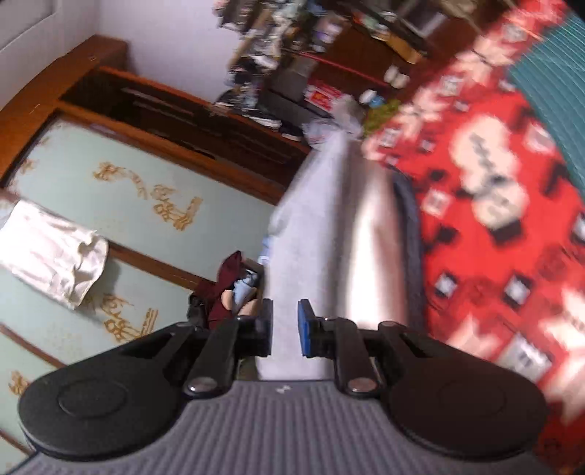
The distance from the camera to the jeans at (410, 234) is 0.2 m.
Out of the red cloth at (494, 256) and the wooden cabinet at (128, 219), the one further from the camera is the wooden cabinet.
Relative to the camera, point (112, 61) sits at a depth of 1.8 m.
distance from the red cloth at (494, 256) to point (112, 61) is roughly 2.9 m
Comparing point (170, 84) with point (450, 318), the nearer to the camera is point (450, 318).
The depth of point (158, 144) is 1.6 m.
